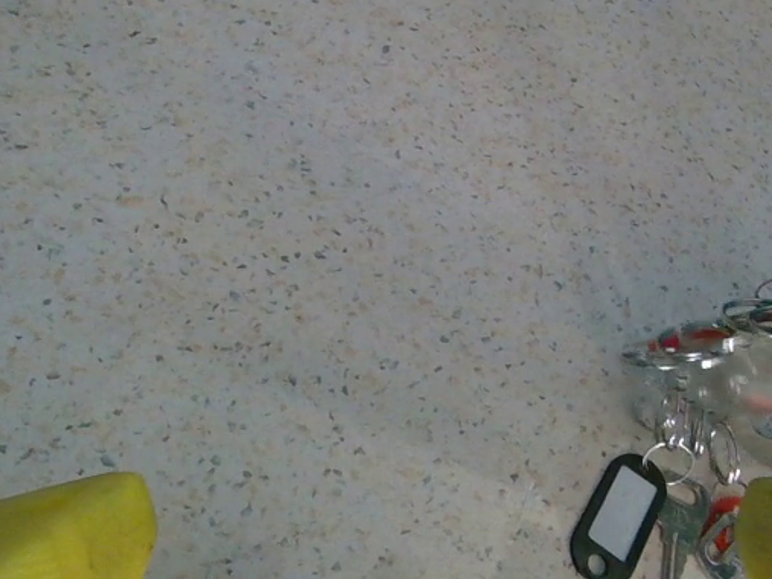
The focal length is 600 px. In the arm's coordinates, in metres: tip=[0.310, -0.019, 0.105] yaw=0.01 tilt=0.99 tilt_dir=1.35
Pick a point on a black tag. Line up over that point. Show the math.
Black tag: pixel (609, 537)
Going straight down, the gripper lands at: (337, 546)
Error right in the picture ≈ 0.092 m
Error up in the picture ≈ 0.006 m
Picture right, in the arm's axes = (cos(yaw), sin(yaw)) = (cos(0.01), sin(0.01)) = (1.000, 0.010)
Picture up, in the arm's axes = (-sin(yaw), cos(yaw)) = (-0.010, 1.000)
Move = error right · picture right + error up · picture up = 0.092 · (1.000, 0.010) + 0.006 · (-0.010, 1.000) = (0.092, 0.007) m
New position = tip + move = (0.310, -0.019) + (0.092, 0.007) = (0.402, -0.012) m
Length of the move = √(0.092² + 0.007²) = 0.092 m
Lined up already (within 0.02 m)? 0.092 ≥ 0.02, so no
